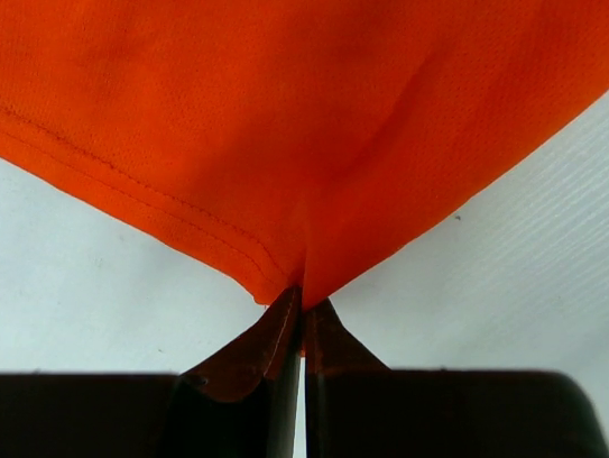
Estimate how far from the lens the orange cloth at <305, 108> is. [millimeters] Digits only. 125
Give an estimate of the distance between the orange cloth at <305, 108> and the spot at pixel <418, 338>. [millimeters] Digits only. 100
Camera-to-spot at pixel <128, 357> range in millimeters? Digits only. 195
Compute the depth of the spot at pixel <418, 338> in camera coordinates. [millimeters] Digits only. 170
